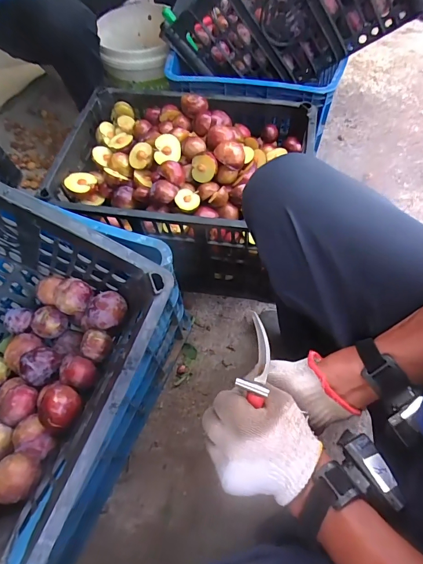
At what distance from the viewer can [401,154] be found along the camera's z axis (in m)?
0.999

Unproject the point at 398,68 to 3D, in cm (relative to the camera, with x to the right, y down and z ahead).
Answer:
(63.9, -72.9, 116.5)

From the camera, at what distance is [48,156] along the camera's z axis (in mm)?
1106

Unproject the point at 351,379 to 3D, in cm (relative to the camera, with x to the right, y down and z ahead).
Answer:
(15.2, 10.5, 38.4)

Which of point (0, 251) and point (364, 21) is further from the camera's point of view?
point (364, 21)

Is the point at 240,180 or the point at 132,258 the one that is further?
the point at 240,180

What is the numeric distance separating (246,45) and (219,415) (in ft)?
2.569

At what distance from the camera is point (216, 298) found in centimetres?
84.0

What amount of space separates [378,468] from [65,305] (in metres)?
0.442

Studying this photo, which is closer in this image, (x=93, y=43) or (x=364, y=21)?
(x=364, y=21)

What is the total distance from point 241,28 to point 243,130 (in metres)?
0.212

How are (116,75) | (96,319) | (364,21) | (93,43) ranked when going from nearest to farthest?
(96,319), (364,21), (93,43), (116,75)

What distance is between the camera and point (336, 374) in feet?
1.286

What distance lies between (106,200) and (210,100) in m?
0.305

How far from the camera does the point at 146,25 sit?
1.049 meters

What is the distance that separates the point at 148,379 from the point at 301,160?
1.779 feet

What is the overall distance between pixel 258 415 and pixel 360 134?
0.992 meters

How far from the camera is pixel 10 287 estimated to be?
587 mm

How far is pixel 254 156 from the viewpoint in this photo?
0.709 m

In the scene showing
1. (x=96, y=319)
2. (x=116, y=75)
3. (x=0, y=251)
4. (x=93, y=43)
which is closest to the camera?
(x=96, y=319)

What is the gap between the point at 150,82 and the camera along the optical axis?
94.8 cm

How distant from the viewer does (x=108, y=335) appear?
50.7 centimetres

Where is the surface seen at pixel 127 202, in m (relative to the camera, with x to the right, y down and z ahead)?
(-0.168, -0.161, 0.708)
